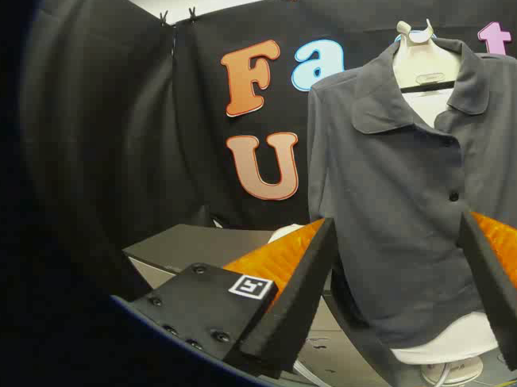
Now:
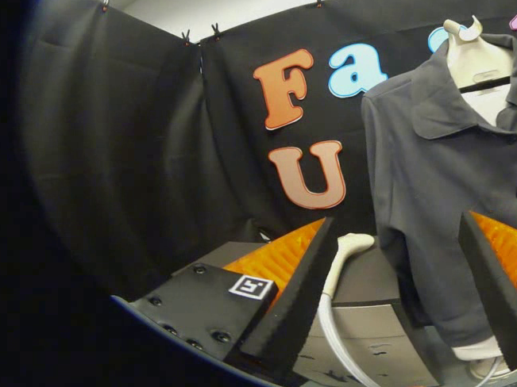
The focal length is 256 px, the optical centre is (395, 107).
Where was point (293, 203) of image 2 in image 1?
[246, 192]
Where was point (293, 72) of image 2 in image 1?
[259, 62]
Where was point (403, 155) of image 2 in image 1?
[340, 147]
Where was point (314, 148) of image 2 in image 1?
[270, 139]
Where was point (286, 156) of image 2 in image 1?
[243, 144]
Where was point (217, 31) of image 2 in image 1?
[193, 14]
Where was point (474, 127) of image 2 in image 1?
[410, 126]
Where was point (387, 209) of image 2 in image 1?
[318, 199]
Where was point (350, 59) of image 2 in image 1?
[315, 54]
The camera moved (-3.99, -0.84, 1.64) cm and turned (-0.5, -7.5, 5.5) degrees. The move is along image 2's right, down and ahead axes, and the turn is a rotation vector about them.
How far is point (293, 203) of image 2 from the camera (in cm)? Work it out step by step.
In image 1: (246, 192)
Lens distortion: too large to triangulate
Depth: about 102.2 cm
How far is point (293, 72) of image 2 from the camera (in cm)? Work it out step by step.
In image 1: (259, 62)
Lens distortion: too large to triangulate
Depth: about 104.9 cm
